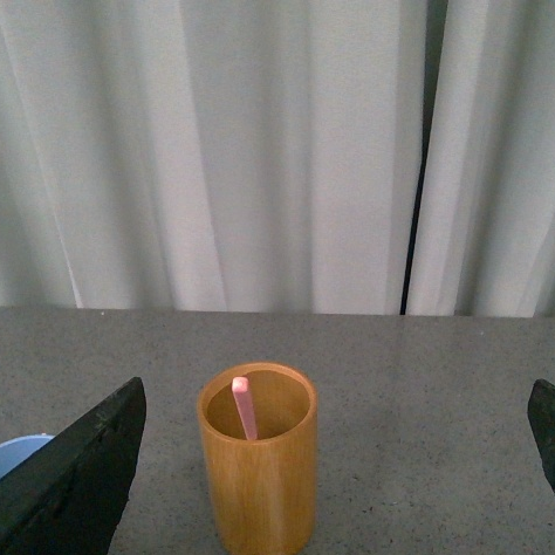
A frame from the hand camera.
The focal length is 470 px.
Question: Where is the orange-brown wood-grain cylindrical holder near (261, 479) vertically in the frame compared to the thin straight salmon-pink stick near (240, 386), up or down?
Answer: Down

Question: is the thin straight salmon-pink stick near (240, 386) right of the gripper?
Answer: No

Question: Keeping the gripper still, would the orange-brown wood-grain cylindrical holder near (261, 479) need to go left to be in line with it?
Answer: No

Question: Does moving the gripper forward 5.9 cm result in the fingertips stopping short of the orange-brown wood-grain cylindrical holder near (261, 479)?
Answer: Yes

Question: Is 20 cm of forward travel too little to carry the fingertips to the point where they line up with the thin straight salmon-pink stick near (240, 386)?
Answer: No

